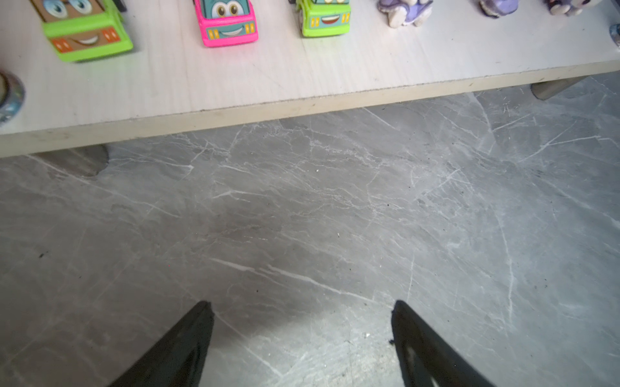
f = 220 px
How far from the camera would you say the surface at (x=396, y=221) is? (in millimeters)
approx. 186 mm
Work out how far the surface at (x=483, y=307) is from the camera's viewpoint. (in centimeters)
approx. 18.0 cm
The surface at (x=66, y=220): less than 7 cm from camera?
no
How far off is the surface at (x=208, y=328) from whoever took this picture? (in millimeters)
approx. 88 mm
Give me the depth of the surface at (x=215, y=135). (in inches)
approx. 7.0 in
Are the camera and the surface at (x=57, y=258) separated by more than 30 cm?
no
